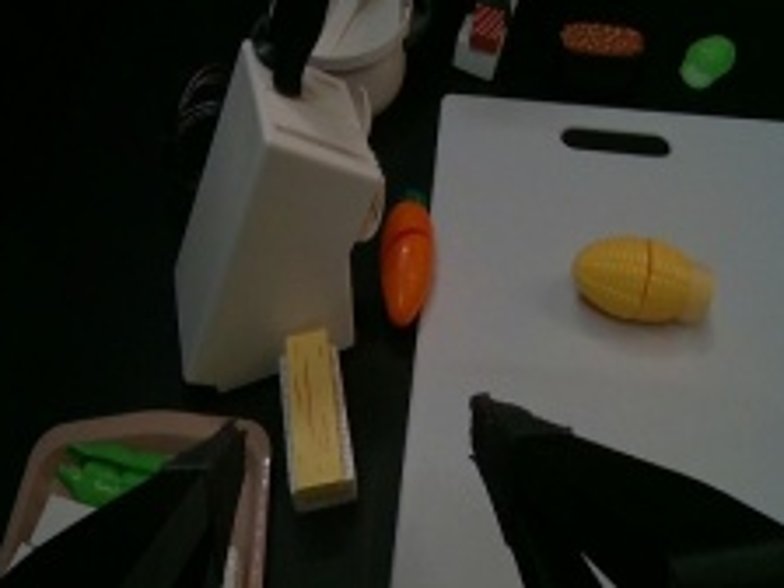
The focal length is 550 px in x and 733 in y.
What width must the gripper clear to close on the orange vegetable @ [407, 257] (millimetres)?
34 millimetres
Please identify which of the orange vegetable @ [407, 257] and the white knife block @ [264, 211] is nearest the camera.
The white knife block
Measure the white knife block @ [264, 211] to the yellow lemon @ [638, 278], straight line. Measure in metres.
0.222 metres
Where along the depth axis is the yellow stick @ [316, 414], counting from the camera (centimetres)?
30.1 centimetres
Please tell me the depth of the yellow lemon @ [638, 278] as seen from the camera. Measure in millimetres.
324 millimetres
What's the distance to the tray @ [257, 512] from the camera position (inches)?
11.8 inches
